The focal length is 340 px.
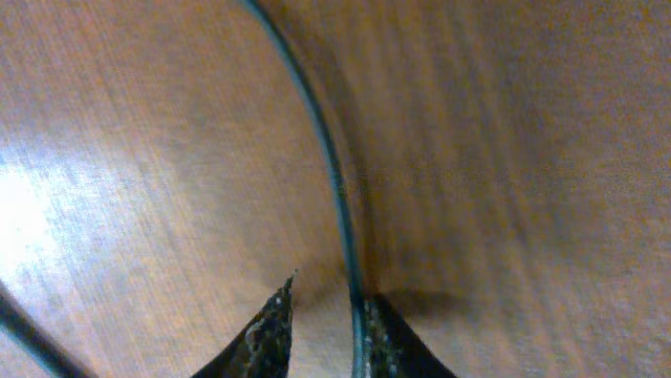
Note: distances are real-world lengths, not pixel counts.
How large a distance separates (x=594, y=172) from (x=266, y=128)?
95 mm

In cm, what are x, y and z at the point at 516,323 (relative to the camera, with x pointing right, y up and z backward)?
(5.2, -3.8, -9.7)

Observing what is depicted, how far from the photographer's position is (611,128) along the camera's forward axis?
94mm

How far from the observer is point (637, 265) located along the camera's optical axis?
0.093 meters

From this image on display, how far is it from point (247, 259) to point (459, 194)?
6.6 centimetres

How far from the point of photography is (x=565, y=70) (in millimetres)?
95

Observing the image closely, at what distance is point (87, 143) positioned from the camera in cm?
11.0

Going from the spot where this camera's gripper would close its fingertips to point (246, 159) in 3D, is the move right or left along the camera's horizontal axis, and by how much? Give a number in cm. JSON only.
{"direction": "left", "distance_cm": 2.7}

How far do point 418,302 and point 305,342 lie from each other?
0.118 ft

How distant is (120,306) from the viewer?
11.0 centimetres

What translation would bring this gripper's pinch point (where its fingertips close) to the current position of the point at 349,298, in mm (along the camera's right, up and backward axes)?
(5, 2, -4)

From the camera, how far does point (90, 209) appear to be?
0.359 ft

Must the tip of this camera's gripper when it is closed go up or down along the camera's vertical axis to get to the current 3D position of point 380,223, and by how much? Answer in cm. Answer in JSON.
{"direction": "up", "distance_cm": 2.4}

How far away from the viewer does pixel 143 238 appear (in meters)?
0.108

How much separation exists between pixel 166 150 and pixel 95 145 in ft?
0.079

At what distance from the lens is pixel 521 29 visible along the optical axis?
96 millimetres

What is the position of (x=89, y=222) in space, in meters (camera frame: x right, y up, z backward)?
(-0.080, -0.010, -0.110)

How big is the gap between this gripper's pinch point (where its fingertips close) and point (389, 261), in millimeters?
21

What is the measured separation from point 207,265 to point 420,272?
0.066 meters

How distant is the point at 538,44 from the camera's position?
95 mm

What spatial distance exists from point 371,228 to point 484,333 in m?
0.044

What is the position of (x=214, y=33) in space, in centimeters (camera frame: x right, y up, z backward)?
(-3.8, 4.9, -10.6)
